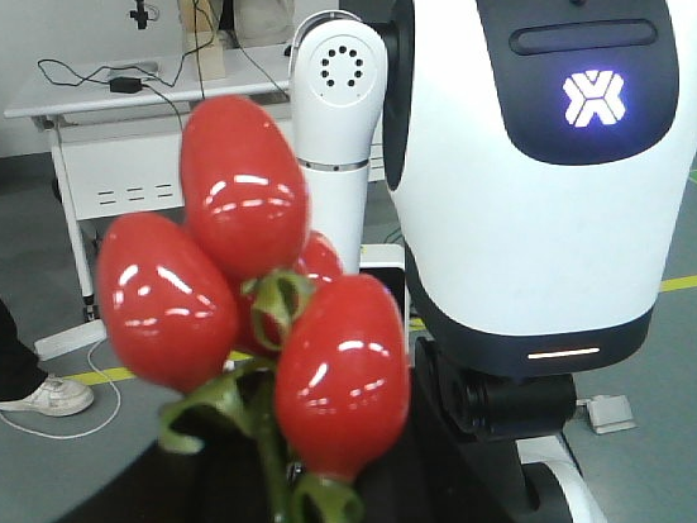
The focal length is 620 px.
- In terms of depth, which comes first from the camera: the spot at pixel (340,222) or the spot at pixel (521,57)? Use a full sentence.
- In this photo, of the spot at pixel (340,222) and the spot at pixel (521,57), the one closer to the camera is the spot at pixel (521,57).
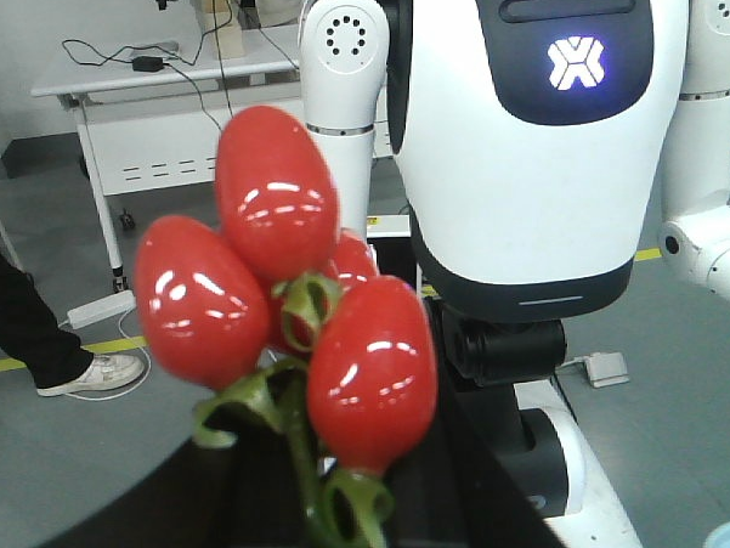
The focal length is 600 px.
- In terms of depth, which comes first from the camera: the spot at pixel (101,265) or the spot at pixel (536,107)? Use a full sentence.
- In this photo, of the spot at pixel (101,265) and the spot at pixel (536,107), the one closer to the camera is the spot at pixel (536,107).
